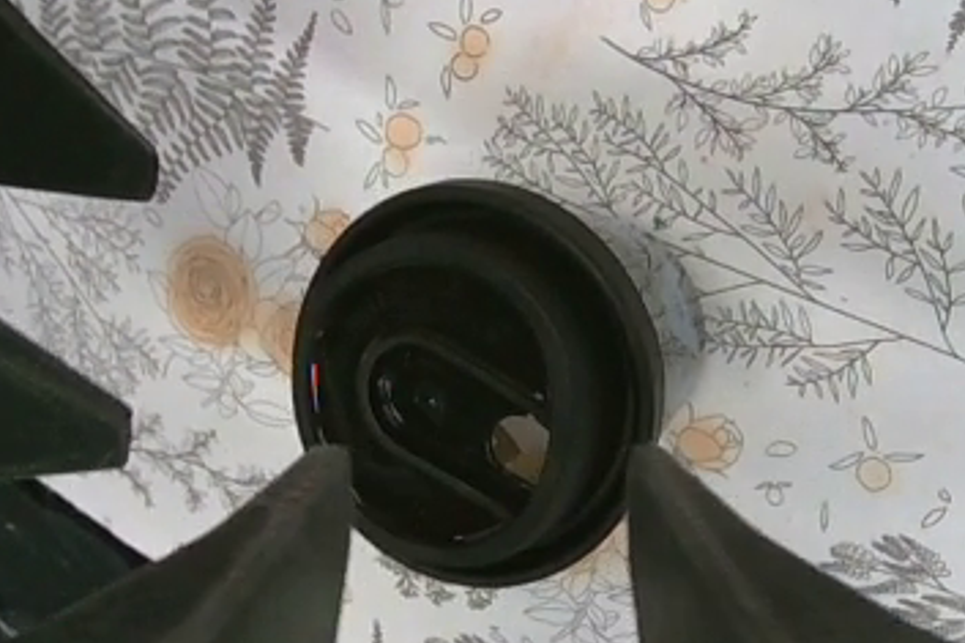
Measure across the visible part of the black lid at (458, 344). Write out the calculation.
True size ~ 8.6 cm
Edges: (374, 211), (588, 552)
Size in the image = sqrt((588 - 374)**2 + (552 - 211)**2) = 403 px
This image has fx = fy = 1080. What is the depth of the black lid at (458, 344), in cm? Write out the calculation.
Distance = focal length * true size / size in the image = 1080 * 8.6 / 403 = 23.0 cm
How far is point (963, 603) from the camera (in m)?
0.288
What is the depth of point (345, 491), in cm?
14.8
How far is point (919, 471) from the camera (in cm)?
28.8
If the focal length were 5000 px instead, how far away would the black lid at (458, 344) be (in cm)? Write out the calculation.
Distance = focal length * true size / size in the image = 5000 * 8.6 / 403 = 106.7 cm
